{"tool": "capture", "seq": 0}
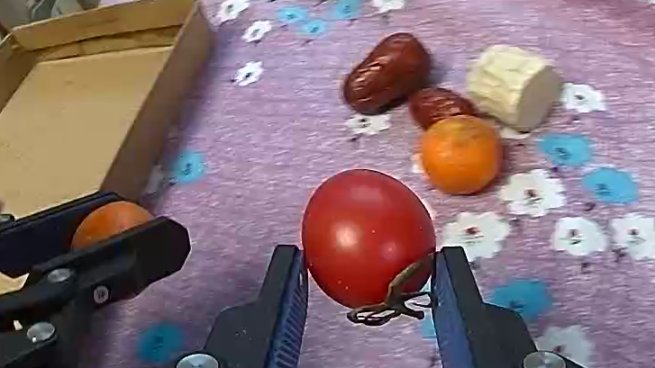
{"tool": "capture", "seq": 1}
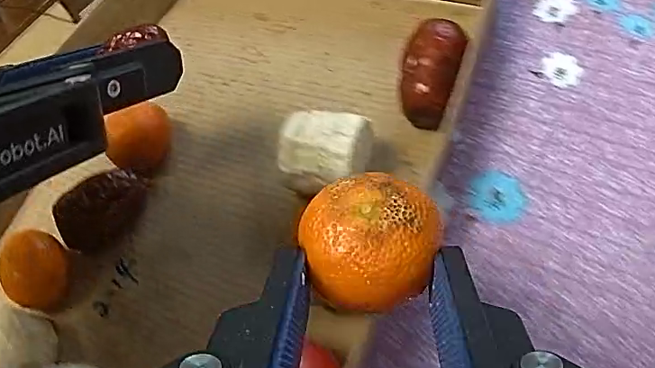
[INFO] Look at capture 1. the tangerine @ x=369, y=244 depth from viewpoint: 10.9 cm.
